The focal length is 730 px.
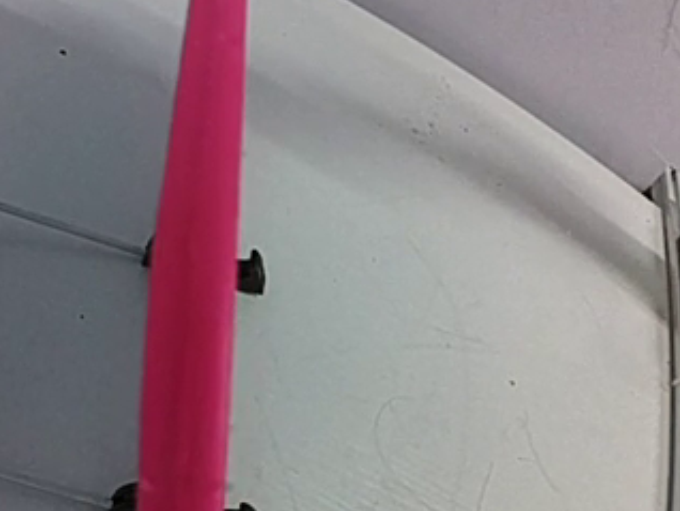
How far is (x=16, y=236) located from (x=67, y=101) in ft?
0.419

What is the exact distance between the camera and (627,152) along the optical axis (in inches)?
31.59

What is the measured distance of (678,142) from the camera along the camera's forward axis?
77.3 cm

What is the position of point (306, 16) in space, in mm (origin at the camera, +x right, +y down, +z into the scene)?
(-27, -233, 684)

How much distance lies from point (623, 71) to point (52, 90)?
58.4 cm

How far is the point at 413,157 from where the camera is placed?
0.610 metres

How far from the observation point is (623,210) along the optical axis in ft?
2.394

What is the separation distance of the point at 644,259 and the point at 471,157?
21.3cm

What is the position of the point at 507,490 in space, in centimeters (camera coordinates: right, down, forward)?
(11.1, 14.7, 44.2)

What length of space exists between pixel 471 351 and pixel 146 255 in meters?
0.231

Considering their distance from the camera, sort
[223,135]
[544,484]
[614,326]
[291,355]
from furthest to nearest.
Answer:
1. [614,326]
2. [544,484]
3. [291,355]
4. [223,135]

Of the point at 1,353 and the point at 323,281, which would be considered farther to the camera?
the point at 323,281

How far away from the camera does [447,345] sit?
0.494 m

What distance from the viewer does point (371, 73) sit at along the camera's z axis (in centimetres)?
66.6

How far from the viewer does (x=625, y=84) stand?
752 mm

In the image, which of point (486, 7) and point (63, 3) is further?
point (486, 7)

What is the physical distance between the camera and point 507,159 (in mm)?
681

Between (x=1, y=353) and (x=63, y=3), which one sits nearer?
(x=1, y=353)

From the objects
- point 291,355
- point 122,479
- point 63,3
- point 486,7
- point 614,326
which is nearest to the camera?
point 122,479

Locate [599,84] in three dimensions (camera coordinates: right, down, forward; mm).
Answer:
(291, -186, 761)

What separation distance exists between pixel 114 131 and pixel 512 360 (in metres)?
0.323

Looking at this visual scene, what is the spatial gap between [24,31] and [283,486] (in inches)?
15.14

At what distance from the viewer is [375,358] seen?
0.458 meters
